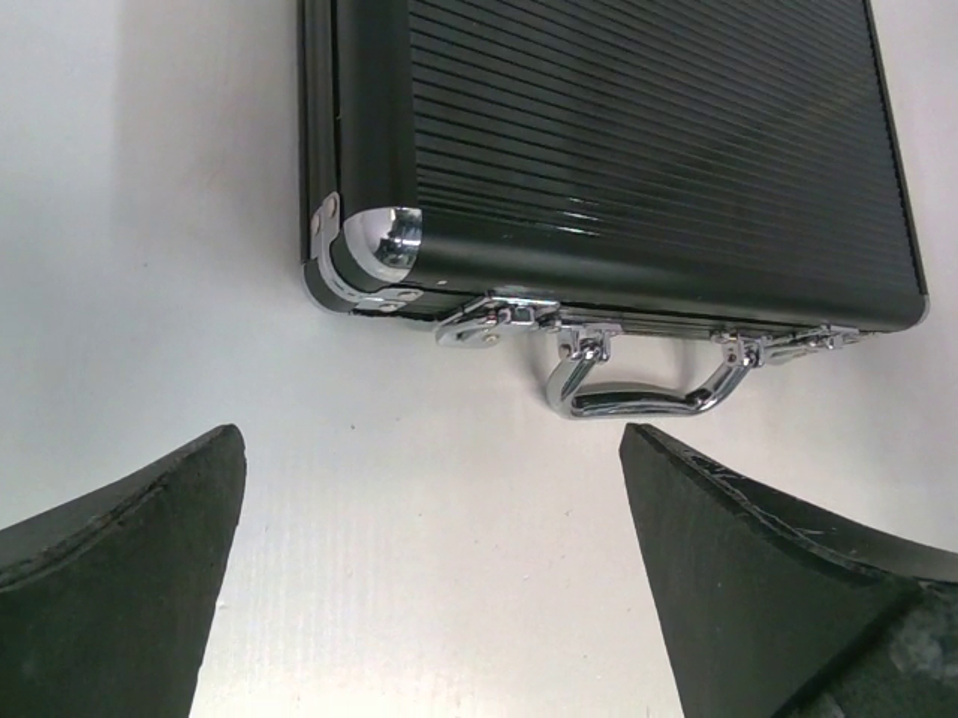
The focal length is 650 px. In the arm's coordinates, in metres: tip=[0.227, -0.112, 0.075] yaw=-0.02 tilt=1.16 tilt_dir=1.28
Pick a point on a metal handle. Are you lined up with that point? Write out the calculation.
Metal handle: pixel (606, 400)
Where the gripper would land if lowered straight down: (324, 453)
Gap right in the image ≈ 0.121 m
Gap up in the image ≈ 0.024 m
Image right, in the arm's axes = (cos(yaw), sin(yaw)) = (cos(-0.02), sin(-0.02)) = (1.000, -0.020)
Image up, in the arm's axes = (-sin(yaw), cos(yaw)) = (0.020, 1.000)
Move = gap right × image right + gap up × image up = 0.121 × (1.000, -0.020) + 0.024 × (0.020, 1.000) = (0.121, 0.022) m
New position = tip + move = (0.227, -0.112) + (0.121, 0.022) = (0.348, -0.090) m
Length of the move = √(0.121² + 0.022²) = 0.123 m
Lined up (within 0.02 m)? 0.123 ≥ 0.02, so no
